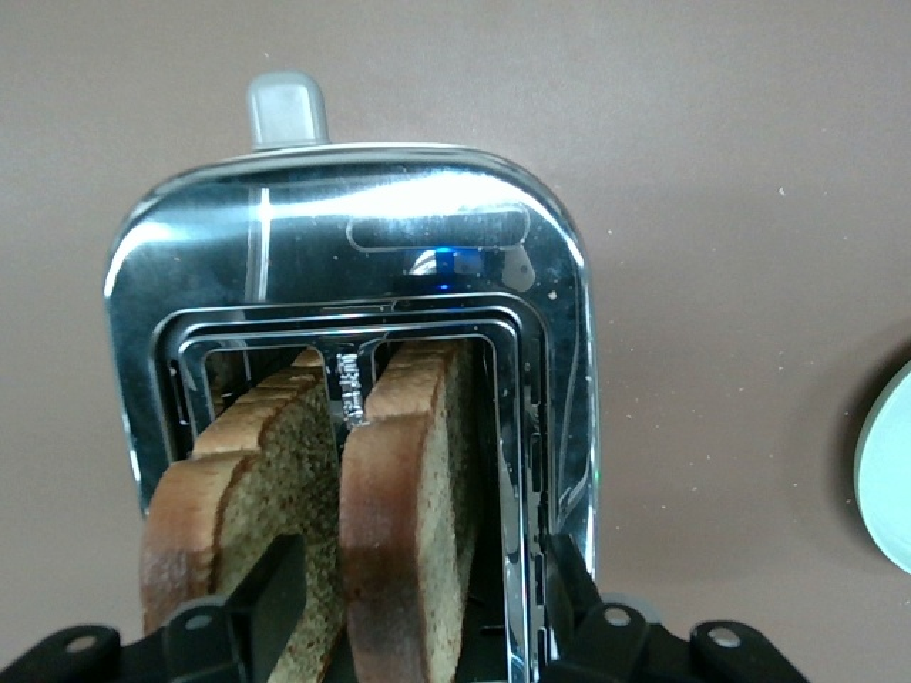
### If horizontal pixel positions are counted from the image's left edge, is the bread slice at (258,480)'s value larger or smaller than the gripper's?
smaller

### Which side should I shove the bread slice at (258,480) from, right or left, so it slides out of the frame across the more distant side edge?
left

